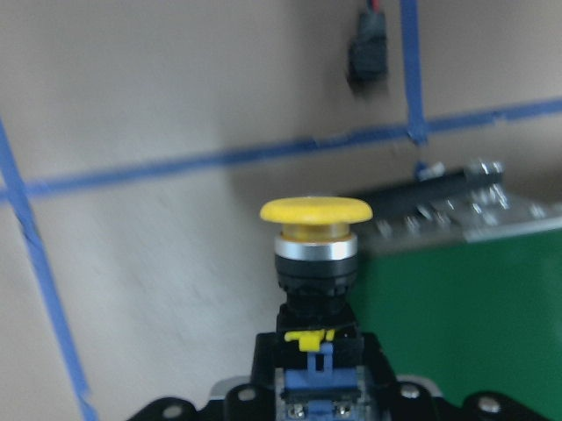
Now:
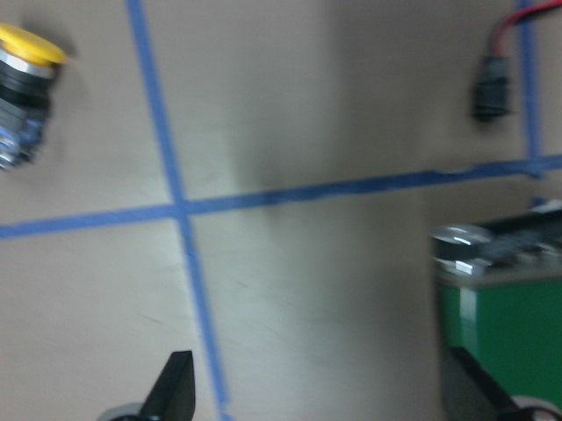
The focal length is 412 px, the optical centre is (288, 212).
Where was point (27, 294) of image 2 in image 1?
out of view
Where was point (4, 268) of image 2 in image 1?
out of view
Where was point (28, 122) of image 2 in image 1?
out of view
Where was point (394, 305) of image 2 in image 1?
hidden
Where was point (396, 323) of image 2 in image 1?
hidden
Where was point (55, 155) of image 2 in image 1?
out of view
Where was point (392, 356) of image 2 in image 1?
hidden
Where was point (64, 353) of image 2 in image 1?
out of view
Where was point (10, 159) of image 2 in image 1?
out of view
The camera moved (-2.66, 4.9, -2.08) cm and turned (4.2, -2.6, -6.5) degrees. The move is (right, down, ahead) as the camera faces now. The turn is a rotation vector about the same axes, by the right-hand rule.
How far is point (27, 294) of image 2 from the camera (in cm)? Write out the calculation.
Same point in image 1: out of view, so can't triangulate
Depth by eye ≈ 30.2 cm
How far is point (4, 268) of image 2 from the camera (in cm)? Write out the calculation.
Same point in image 1: out of view, so can't triangulate
Depth by eye ≈ 29.7 cm
